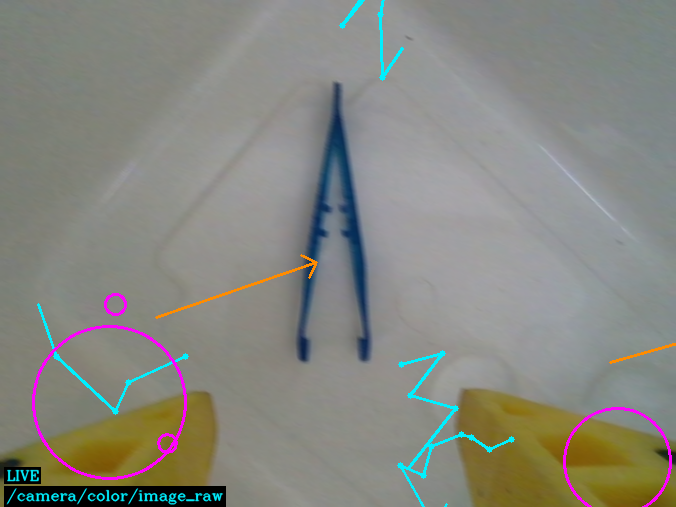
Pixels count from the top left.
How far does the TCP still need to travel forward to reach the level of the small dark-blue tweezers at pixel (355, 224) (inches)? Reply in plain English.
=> Counting only the direction the gripper points, the small dark-blue tweezers at pixel (355, 224) is ahead of the jaw tips by 3.4 inches.
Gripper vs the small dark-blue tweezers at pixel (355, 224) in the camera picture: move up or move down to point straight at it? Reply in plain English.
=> To point right at the small dark-blue tweezers at pixel (355, 224), the image-frame shift for the gripper is up.
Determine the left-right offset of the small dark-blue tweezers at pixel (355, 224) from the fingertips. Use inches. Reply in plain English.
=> The side offset from the fingertips to the small dark-blue tweezers at pixel (355, 224) works out to 0.3 inches to the right.
